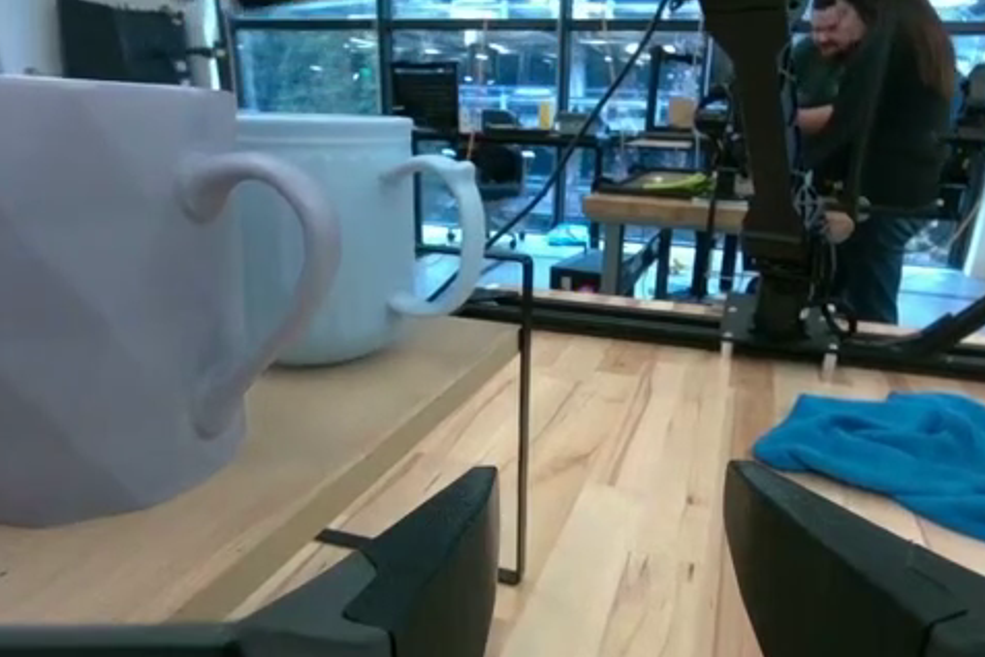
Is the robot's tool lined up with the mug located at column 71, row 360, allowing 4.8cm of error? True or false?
false

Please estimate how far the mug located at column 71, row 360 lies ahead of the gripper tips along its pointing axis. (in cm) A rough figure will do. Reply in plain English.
Only counting the approach direction, the mug located at column 71, row 360 is forward of the fingertip plane by 4cm.

